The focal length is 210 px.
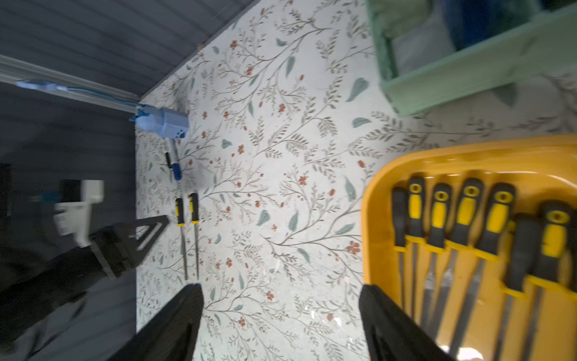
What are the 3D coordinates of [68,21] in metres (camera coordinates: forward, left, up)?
(0.415, 0.461, 0.311)

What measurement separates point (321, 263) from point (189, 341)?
22.8 centimetres

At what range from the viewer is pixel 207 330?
0.436 m

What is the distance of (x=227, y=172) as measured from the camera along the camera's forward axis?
1.360 feet

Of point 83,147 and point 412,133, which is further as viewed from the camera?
point 83,147

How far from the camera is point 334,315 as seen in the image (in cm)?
27.9

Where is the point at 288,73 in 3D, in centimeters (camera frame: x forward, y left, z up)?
(33.2, 0.1, 16.0)

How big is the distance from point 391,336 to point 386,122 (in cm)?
22.3

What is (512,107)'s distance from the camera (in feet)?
0.624

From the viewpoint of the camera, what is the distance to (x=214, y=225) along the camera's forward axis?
433mm

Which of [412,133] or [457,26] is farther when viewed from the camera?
[412,133]

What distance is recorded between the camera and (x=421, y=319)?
221 mm

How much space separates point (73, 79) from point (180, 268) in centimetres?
60.1

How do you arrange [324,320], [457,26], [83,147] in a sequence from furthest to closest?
[83,147], [324,320], [457,26]

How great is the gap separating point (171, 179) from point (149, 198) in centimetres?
14.2

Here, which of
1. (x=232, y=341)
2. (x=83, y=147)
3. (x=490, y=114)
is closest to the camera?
(x=490, y=114)

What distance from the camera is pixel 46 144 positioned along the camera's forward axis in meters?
0.541

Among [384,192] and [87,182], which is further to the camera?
[87,182]

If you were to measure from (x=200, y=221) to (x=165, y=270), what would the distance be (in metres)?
0.207

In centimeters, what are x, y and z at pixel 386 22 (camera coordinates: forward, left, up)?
(21.1, -9.9, 14.9)

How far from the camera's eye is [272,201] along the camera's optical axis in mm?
346

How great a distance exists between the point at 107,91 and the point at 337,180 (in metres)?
0.794

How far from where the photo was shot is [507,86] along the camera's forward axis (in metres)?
0.192
